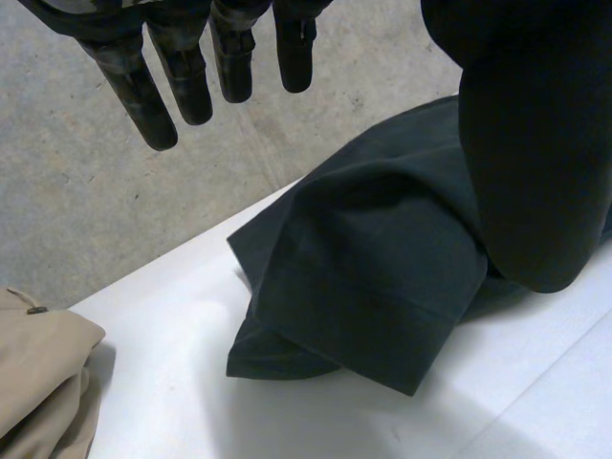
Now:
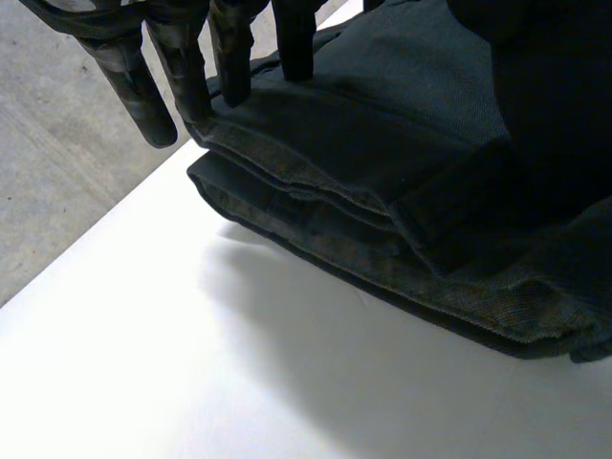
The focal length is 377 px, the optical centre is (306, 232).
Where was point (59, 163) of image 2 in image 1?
[253, 148]
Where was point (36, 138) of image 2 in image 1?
[244, 127]
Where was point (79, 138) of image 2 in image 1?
[271, 133]
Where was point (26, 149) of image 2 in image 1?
[236, 133]
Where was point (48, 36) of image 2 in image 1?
[274, 58]
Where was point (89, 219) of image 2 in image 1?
[258, 195]
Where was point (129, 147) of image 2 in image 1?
[301, 149]
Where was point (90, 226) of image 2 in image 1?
[257, 200]
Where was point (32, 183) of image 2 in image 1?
[231, 158]
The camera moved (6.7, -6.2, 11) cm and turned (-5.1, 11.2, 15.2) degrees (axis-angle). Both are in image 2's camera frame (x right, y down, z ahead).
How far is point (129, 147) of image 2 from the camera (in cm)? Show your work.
Same point in image 1: (301, 149)
Lens distortion: small
Corrected for the turn = (301, 149) rotated by (5.1, -11.2, -15.2) degrees = (198, 125)
Disparity in x = 198 - 129 = 69 px
Pixels from centre = 198 - 306 = -108 px
Depth = (focal length * move right - pixels from centre * move ahead) / disparity = (377 * 6.7 - (-108) * 11) / 69 = (2525.9 - (-1188)) / 69 = 3713.9 / 69 = 53.8 cm
